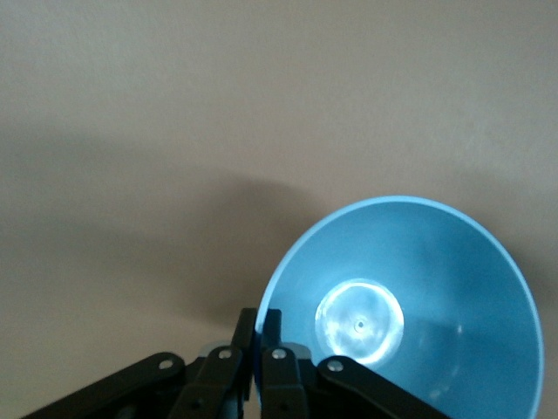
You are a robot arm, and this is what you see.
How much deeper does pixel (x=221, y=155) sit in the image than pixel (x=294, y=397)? ~187 mm
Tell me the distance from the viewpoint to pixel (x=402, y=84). ~271 mm
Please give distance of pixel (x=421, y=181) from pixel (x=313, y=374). ~221 mm
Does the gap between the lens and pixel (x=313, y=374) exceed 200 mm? nope
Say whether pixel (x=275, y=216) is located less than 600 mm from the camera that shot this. yep
